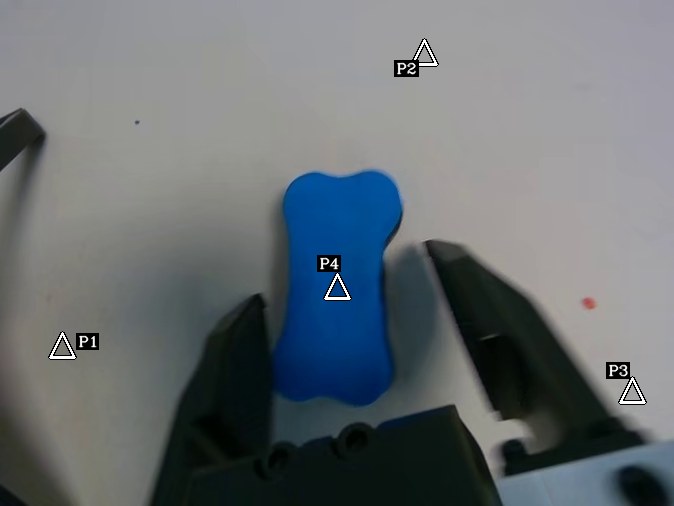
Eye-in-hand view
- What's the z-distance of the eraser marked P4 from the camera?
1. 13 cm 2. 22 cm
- 1.
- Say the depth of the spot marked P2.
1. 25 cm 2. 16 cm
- 2.
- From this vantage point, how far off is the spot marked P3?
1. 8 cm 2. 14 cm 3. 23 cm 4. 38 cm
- 2.
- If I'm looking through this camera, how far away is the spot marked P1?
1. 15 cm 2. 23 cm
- 1.
